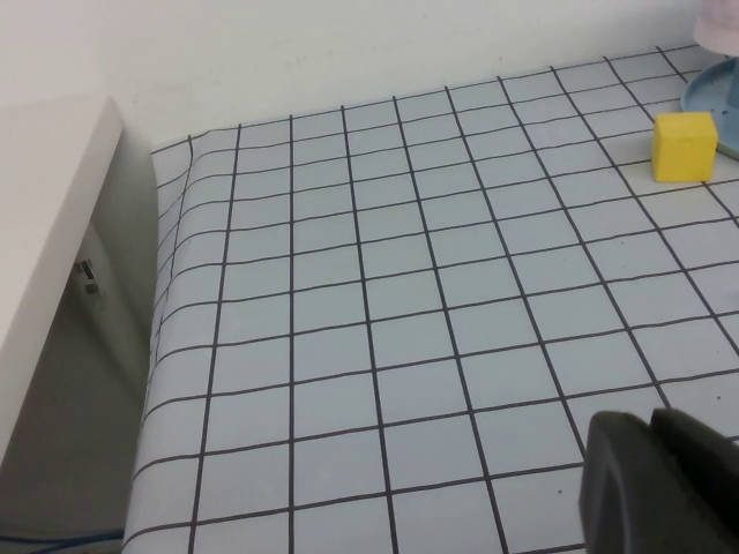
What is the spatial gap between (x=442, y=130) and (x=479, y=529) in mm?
396

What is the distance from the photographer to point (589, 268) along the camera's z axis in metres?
0.47

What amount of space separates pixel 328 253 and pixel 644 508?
445mm

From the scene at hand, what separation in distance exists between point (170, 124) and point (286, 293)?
0.992 feet

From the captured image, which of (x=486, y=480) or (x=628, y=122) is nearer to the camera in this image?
(x=486, y=480)

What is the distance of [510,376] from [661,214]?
0.616 ft

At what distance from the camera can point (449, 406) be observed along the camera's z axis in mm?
399

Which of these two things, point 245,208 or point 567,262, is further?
point 245,208

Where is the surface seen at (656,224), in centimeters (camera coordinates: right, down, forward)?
(19.9, -4.2, 49.6)

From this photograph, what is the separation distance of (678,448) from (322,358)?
1.147 feet

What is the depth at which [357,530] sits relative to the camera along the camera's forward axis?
35.0cm

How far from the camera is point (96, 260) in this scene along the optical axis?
71.4cm

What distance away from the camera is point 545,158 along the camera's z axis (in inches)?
22.87

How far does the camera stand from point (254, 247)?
1.780 feet

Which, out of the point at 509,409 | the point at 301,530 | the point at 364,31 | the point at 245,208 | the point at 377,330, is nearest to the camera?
the point at 301,530

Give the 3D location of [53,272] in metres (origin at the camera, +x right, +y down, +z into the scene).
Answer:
(-0.220, -0.007, 0.489)

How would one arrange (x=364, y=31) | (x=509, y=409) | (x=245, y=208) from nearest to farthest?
(x=509, y=409)
(x=245, y=208)
(x=364, y=31)

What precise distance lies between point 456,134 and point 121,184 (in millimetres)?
355

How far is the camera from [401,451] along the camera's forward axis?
38.1cm

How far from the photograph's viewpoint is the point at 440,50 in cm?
68.6

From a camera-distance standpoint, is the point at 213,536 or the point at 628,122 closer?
the point at 213,536

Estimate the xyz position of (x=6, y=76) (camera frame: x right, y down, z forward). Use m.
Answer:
(-0.341, -0.193, 0.659)

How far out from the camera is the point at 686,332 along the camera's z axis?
41.6 cm
